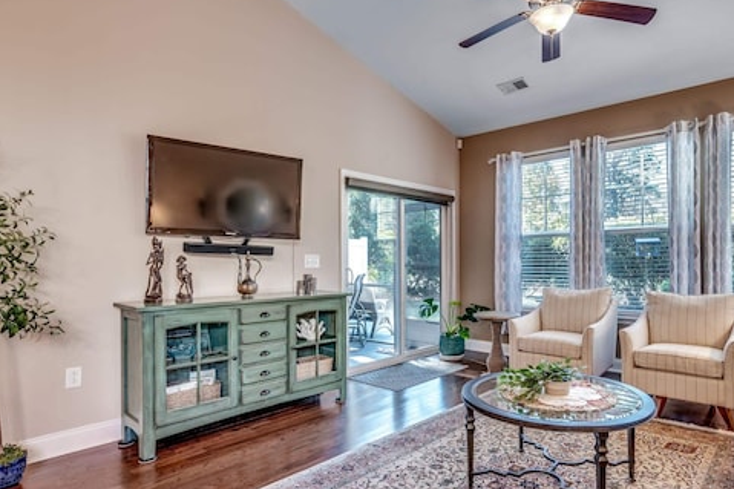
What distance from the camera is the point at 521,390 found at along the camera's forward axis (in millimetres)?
2188

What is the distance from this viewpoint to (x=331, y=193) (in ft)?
14.6

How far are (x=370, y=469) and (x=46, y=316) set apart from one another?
2112 mm

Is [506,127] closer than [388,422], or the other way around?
[388,422]

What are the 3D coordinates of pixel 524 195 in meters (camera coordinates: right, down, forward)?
(1.84, -0.57, 5.25)

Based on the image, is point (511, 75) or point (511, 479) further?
point (511, 75)

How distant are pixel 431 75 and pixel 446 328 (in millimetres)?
2883

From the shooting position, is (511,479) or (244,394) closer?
(511,479)

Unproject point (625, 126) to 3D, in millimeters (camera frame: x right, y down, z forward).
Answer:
(2588, -1176, 4428)

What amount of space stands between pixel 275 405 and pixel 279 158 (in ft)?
6.49

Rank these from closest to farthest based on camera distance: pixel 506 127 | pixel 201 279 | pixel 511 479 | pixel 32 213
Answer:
pixel 511 479 → pixel 32 213 → pixel 201 279 → pixel 506 127

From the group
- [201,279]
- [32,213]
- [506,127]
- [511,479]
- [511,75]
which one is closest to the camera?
[511,479]

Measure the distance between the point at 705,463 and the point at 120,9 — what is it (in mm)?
4527

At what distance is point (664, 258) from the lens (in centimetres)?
415

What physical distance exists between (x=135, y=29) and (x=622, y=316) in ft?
15.5

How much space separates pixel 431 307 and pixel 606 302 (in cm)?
195

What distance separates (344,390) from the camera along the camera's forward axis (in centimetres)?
383

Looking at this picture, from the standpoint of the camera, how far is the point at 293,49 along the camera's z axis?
13.7 ft

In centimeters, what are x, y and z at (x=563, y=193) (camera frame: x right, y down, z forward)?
(216, -55, 492)

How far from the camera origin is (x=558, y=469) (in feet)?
7.90

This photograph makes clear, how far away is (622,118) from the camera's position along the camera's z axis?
175 inches

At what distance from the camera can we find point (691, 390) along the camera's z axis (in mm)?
2968

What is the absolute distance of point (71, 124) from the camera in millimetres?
3096
